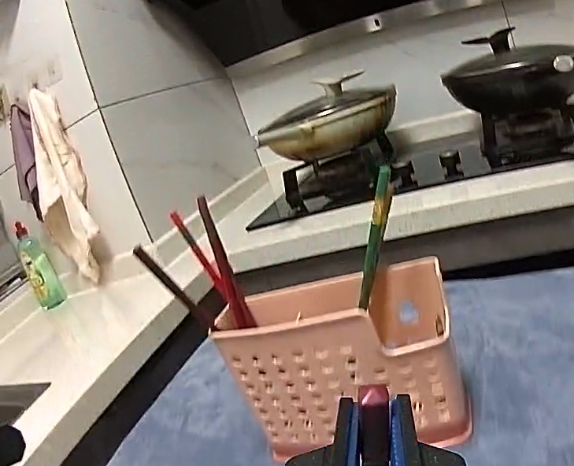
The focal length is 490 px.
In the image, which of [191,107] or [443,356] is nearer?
[443,356]

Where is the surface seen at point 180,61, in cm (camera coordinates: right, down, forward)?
(-28.8, -44.6, 120.2)

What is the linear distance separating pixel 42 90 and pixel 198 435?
82.3cm

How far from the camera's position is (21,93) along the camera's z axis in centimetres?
97.2

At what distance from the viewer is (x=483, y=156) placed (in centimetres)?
91.1

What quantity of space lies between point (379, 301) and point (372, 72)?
102.3cm

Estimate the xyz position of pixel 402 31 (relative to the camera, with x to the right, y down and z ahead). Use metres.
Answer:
(0.286, -0.545, 1.204)

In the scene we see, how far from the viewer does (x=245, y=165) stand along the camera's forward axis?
4.625 ft

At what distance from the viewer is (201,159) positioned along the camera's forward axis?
1217 millimetres

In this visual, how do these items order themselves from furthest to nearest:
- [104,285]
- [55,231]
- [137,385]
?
[104,285]
[55,231]
[137,385]

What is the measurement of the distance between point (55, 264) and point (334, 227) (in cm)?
72.4

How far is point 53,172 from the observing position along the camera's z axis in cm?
96.1

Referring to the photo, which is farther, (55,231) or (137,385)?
(55,231)

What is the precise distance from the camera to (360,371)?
35.3 cm

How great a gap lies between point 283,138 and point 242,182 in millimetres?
368

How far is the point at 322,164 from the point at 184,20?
22.38 inches

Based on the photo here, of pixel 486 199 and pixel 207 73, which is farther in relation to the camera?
pixel 207 73

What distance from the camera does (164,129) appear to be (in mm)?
1099

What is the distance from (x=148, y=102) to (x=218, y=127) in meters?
0.285

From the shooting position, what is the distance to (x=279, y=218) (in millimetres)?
997

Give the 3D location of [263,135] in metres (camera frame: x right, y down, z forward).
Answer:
(-0.055, -0.213, 1.059)

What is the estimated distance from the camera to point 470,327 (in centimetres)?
50.9

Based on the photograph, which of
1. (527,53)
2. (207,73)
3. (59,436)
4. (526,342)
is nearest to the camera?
(526,342)
